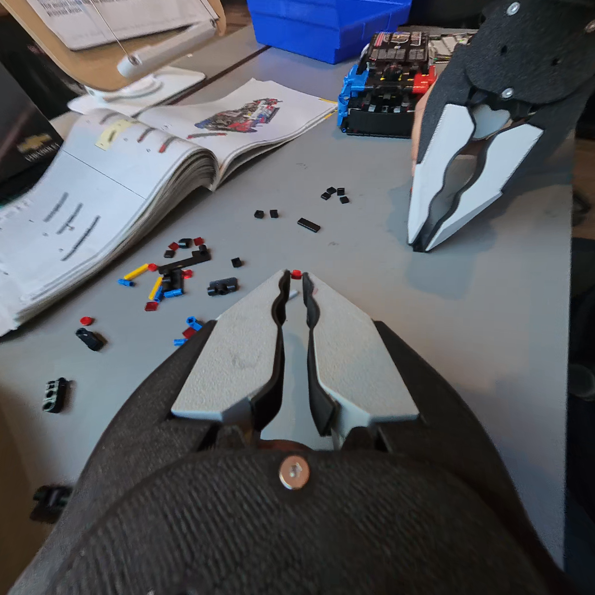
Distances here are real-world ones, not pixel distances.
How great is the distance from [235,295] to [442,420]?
0.181 metres

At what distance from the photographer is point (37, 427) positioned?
0.557ft

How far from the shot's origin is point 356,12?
575 millimetres

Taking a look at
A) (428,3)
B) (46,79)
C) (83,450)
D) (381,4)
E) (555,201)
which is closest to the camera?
(83,450)

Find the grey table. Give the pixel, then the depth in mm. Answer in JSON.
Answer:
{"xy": [459, 334], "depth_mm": 182}

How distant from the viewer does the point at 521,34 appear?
6.06 inches

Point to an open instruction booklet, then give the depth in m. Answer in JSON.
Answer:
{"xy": [128, 166], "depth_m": 0.265}

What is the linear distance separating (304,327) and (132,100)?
0.561 metres

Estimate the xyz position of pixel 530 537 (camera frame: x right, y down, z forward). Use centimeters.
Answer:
(4.2, 4.3, 4.5)

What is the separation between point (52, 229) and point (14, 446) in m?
0.208

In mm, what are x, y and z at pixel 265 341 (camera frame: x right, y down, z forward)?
(-11, 15, 86)

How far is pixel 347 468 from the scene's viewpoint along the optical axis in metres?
0.050

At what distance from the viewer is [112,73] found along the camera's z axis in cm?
34.1

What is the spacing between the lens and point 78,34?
311 millimetres

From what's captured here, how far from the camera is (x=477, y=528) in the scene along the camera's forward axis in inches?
1.69

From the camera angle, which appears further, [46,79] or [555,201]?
[46,79]

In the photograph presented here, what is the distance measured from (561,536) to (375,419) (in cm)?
15.2

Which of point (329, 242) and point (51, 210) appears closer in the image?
point (329, 242)

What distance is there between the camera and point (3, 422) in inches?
6.82

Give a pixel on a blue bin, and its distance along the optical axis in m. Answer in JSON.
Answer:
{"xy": [322, 27], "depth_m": 0.458}
